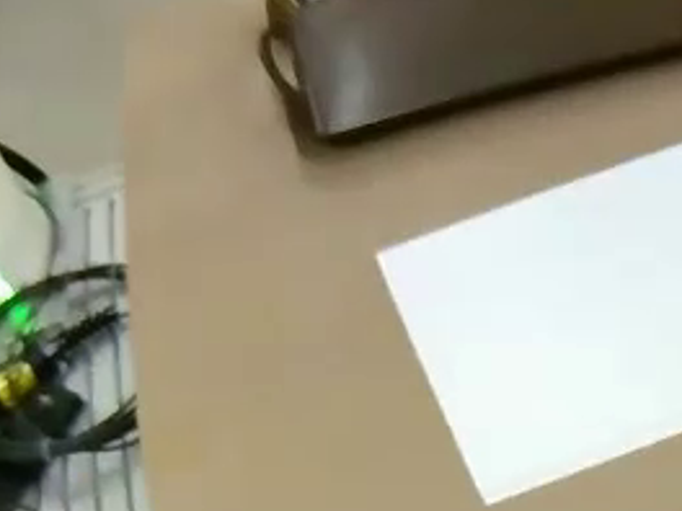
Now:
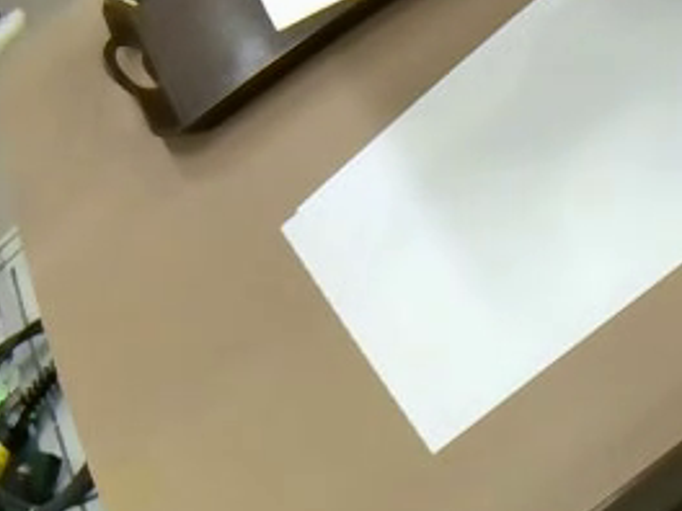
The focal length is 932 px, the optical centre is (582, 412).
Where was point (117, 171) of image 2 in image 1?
[239, 154]
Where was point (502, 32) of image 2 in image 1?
[641, 151]
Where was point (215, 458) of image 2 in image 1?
[269, 447]
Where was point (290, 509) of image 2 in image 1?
out of view
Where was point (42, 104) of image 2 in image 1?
[179, 67]
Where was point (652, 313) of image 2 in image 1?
out of view
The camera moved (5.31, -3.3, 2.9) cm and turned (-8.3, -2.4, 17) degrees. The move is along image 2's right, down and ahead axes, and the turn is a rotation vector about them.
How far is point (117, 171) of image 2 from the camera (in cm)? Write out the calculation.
Same point in image 1: (239, 154)
Lens distortion: too large to triangulate
Estimated depth ≈ 66.0 cm
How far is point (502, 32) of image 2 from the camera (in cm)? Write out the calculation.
Same point in image 1: (641, 151)
Lens distortion: too large to triangulate
Estimated depth ≈ 60.4 cm
